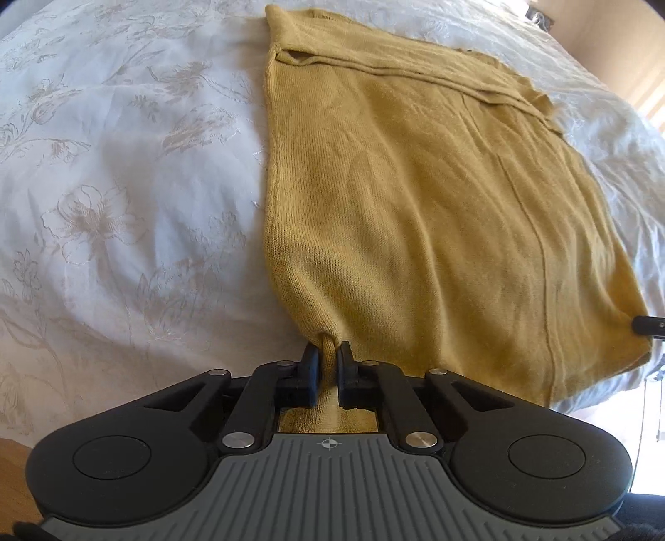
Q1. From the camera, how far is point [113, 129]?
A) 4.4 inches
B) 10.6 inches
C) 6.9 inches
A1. C

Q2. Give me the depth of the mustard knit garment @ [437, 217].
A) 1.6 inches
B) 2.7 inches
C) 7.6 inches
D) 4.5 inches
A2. C

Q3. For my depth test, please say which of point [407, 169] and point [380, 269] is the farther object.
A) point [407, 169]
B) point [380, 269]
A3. A

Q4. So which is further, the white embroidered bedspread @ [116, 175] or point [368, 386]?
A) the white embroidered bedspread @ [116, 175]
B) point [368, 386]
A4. A

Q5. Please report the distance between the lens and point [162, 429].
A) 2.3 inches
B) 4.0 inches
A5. A

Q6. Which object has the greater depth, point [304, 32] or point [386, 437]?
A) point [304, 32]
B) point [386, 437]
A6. A

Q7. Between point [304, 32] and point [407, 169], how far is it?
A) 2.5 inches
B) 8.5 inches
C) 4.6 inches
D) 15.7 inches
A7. B

